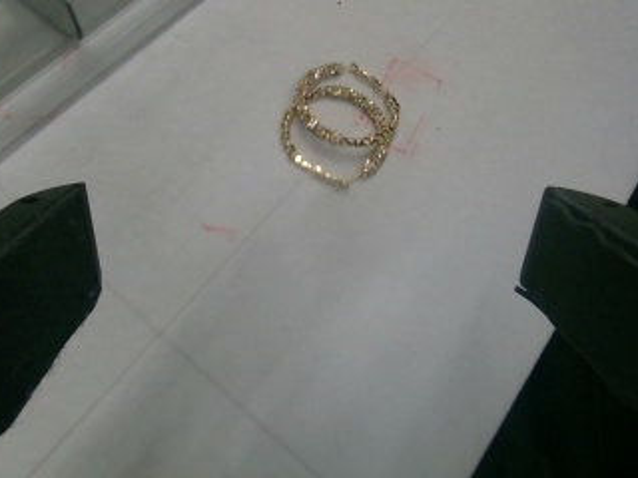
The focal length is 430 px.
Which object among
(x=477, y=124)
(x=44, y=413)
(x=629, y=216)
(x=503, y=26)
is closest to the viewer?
(x=629, y=216)

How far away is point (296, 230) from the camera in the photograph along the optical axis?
16.1 cm

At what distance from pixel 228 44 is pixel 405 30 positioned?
0.08 metres

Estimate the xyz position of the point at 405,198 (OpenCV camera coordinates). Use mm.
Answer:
(33, -16, 174)

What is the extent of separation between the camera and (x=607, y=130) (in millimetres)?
204

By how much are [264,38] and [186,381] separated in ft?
0.48

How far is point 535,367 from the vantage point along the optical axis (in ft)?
0.53

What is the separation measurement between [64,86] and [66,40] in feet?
0.08

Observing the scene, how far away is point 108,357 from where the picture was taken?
136 mm

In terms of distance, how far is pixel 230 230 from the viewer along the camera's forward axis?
157 millimetres

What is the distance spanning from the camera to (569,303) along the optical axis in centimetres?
7.7

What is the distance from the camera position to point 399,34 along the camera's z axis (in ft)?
0.66

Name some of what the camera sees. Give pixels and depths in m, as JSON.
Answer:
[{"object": "earrings", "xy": [341, 124], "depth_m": 0.180}]

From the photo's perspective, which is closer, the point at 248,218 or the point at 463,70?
the point at 248,218

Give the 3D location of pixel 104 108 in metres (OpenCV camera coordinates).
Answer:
(-0.086, -0.052, 0.165)

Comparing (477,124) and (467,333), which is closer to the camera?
(467,333)

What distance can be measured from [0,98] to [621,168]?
0.850ft

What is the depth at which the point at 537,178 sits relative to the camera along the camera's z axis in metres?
0.19
